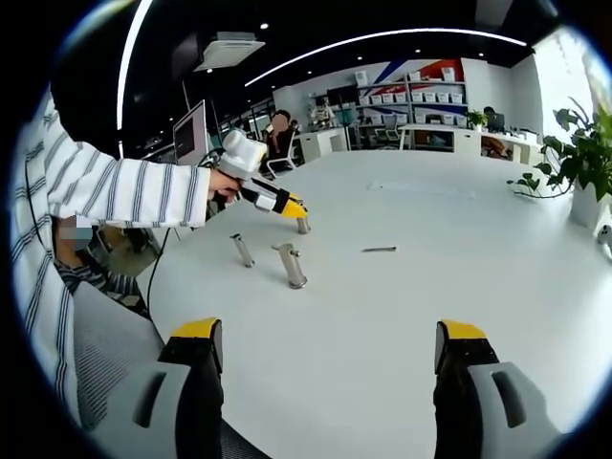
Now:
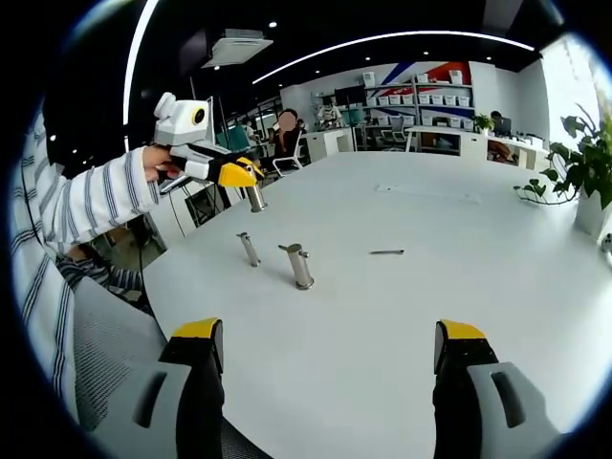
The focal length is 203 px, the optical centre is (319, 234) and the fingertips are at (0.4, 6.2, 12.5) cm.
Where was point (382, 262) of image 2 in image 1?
[375, 260]
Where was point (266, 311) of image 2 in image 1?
[260, 310]
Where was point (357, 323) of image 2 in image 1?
[350, 321]
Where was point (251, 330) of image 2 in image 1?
[246, 330]
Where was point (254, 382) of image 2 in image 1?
[251, 382]
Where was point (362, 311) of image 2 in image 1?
[356, 308]
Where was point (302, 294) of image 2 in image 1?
[296, 293]
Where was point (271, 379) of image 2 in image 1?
[266, 377]
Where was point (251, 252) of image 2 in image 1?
[244, 253]
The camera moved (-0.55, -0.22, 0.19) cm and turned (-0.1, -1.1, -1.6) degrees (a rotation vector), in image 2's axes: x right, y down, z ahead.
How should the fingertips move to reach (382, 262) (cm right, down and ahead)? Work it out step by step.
Match in image 1: (375, 260)
Lens distortion: small
Corrected for the turn = (375, 260) rotated by (0.1, 1.1, 1.6) degrees = (378, 261)
Disparity in x = 378 − 382 = -4 px, too small to triangulate
Depth by eye ≈ 29.2 cm
Right of the camera ≈ 9.4 cm
Down from the camera ≈ 4.2 cm
Offset = (right, down, depth) − fingertips = (9.4, 4.2, 29.2) − (0.4, 6.2, 12.5) = (9.0, -2.0, 16.7) cm
Between the fingers? no
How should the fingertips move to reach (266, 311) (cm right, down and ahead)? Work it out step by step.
Match in image 1: (260, 310)
Lens distortion: small
Corrected for the turn = (260, 310) rotated by (0.1, 1.1, 1.6) degrees = (262, 308)
Disparity in x = 262 − 266 = -4 px, too small to triangulate
Depth by eye ≈ 24.9 cm
Right of the camera ≈ -7.0 cm
Down from the camera ≈ 10.2 cm
Offset = (right, down, depth) − fingertips = (-7.0, 10.2, 24.9) − (0.4, 6.2, 12.5) = (-7.4, 4.0, 12.4) cm
Between the fingers? no
